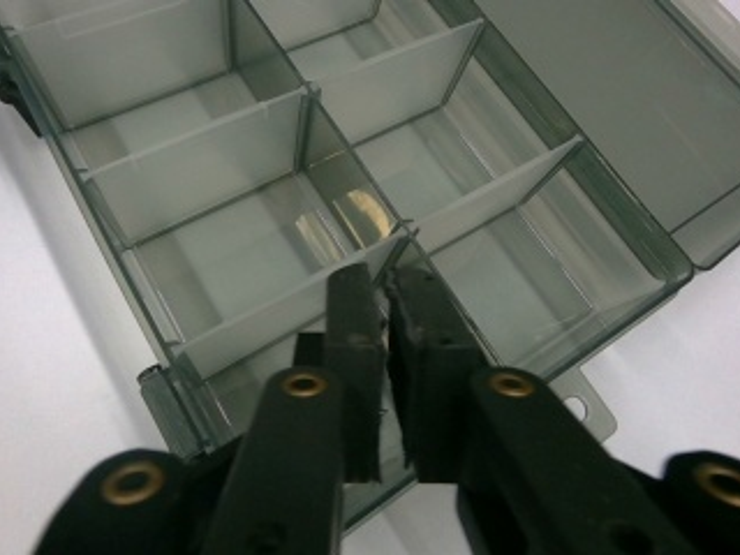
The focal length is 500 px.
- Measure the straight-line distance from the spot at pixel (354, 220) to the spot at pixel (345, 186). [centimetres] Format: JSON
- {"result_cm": 1.2}
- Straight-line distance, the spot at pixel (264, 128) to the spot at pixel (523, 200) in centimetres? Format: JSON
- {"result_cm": 9.4}
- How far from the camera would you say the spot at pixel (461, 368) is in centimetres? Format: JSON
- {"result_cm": 7.6}
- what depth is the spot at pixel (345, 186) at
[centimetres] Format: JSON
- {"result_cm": 14.6}
